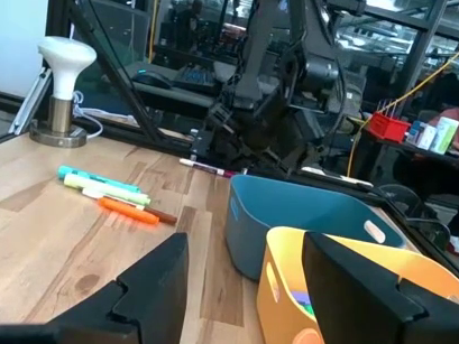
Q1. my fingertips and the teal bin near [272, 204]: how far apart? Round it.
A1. 41 cm

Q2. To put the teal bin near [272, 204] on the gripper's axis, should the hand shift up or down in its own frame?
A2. Down

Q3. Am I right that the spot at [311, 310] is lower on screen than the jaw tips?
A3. Yes

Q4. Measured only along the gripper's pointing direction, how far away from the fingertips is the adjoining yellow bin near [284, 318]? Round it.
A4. 13 cm

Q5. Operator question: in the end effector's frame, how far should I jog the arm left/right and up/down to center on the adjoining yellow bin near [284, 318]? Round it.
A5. Right 5 cm, down 14 cm

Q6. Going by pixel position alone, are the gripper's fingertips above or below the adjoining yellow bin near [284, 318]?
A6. Above

